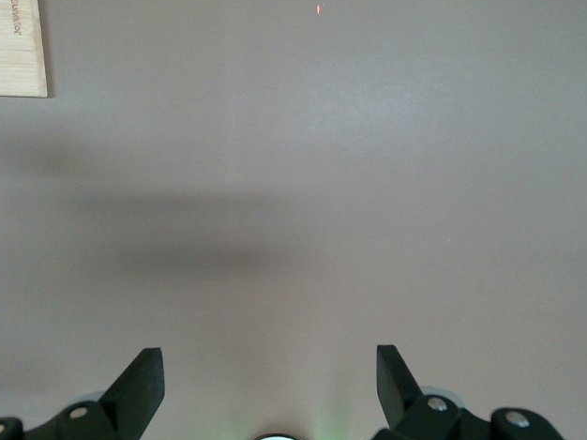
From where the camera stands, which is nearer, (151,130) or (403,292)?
(151,130)

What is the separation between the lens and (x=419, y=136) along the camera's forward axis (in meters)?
0.571

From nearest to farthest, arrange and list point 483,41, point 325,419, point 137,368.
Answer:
1. point 137,368
2. point 483,41
3. point 325,419

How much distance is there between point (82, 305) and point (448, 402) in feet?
2.273

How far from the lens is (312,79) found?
55.8 cm

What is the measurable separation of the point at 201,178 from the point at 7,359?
508mm

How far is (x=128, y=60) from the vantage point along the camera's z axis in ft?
1.836

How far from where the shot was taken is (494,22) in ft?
1.752

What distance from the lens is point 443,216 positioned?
23.48 inches

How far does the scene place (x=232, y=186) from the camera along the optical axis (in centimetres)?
59.5

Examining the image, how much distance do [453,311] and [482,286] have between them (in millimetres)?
66

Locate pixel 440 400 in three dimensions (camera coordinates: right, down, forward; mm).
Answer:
(42, 52, 103)

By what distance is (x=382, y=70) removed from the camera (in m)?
0.553

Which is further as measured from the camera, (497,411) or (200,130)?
(200,130)

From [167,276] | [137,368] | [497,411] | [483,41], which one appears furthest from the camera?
[167,276]

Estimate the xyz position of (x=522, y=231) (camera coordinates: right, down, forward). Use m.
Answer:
(0.382, 0.019, 0.598)

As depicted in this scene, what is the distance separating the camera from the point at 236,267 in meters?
0.624

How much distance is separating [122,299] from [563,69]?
0.809 metres

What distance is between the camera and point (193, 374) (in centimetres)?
66.9

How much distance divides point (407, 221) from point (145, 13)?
0.522m

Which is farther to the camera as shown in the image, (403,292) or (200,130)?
(403,292)

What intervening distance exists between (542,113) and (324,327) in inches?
19.53

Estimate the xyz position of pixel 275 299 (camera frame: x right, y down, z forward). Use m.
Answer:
(-0.032, 0.139, 0.635)
